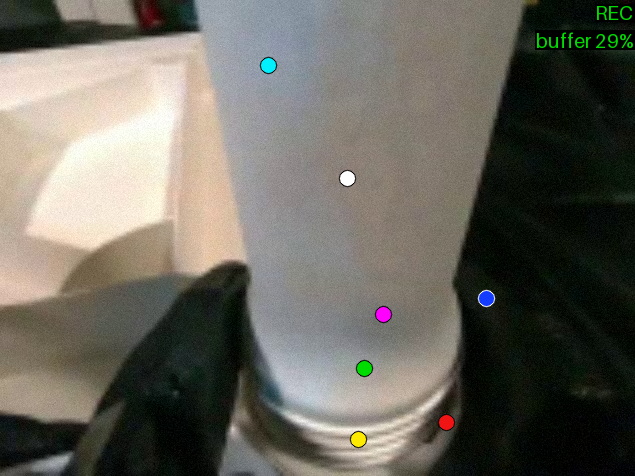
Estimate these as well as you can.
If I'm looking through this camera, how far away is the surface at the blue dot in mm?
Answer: It's roughly 80 mm from the lens.
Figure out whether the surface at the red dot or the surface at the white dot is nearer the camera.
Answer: The surface at the white dot is nearer.
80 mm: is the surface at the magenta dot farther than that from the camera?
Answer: Nope
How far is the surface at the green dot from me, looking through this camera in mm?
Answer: Close to 71 mm.
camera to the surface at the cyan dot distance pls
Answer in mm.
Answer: 43 mm.
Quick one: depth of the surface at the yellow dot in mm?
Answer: 76 mm from the camera.
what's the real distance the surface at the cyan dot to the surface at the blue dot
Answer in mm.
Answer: Somewhere around 63 mm.
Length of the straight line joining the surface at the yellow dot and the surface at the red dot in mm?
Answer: 19 mm or so.
